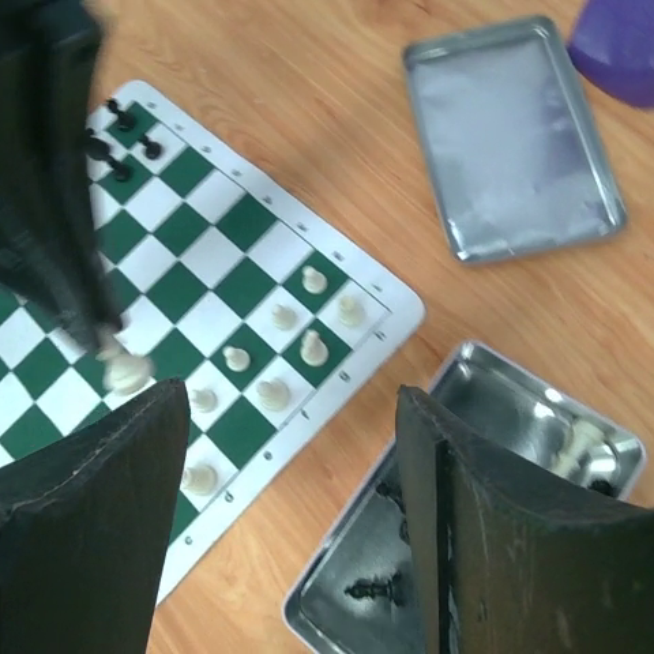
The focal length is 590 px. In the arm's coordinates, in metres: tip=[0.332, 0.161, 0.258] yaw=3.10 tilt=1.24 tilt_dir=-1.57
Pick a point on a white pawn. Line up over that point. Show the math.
White pawn: at (312, 350)
Where the gripper would land: (359, 483)
Gap right in the picture ≈ -0.028 m
Gap up in the picture ≈ 0.084 m
Picture right, in the arm's axes = (cos(yaw), sin(yaw)) = (cos(3.10), sin(3.10)) = (-0.999, 0.042)
Picture up, in the arm's axes = (-sin(yaw), cos(yaw)) = (-0.042, -0.999)
Move = gap right * picture right + gap up * picture up = -0.028 * (-0.999, 0.042) + 0.084 * (-0.042, -0.999) = (0.024, -0.085) m
New position = tip + move = (0.332, 0.161) + (0.024, -0.085) = (0.356, 0.076) m
Distance to move = sqrt(0.024^2 + (-0.085)^2) = 0.088 m
Lined up before the move (within 0.02 m)? 0.088 >= 0.02, so no
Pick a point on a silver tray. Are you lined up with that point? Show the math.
Silver tray: at (493, 394)
Where the gripper would land: (359, 483)
Gap right in the picture ≈ 0.088 m
Gap up in the picture ≈ 0.053 m
Picture right, in the arm's axes = (cos(yaw), sin(yaw)) = (cos(3.10), sin(3.10)) = (-0.999, 0.042)
Picture up, in the arm's axes = (-sin(yaw), cos(yaw)) = (-0.042, -0.999)
Move = gap right * picture right + gap up * picture up = 0.088 * (-0.999, 0.042) + 0.053 * (-0.042, -0.999) = (-0.090, -0.049) m
New position = tip + move = (0.332, 0.161) + (-0.090, -0.049) = (0.242, 0.112) m
Distance to move = sqrt((-0.090)^2 + (-0.049)^2) = 0.102 m
Lined up (within 0.02 m)? 0.102 >= 0.02, so no
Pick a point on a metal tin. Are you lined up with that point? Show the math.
Metal tin: at (529, 198)
Where the gripper would land: (359, 483)
Gap right in the picture ≈ 0.127 m
Gap up in the picture ≈ 0.191 m
Picture right, in the arm's axes = (cos(yaw), sin(yaw)) = (cos(3.10), sin(3.10)) = (-0.999, 0.042)
Picture up, in the arm's axes = (-sin(yaw), cos(yaw)) = (-0.042, -0.999)
Move = gap right * picture right + gap up * picture up = 0.127 * (-0.999, 0.042) + 0.191 * (-0.042, -0.999) = (-0.135, -0.185) m
New position = tip + move = (0.332, 0.161) + (-0.135, -0.185) = (0.197, -0.024) m
Distance to move = sqrt((-0.135)^2 + (-0.185)^2) = 0.229 m
Lined up (within 0.02 m)? 0.229 >= 0.02, so no
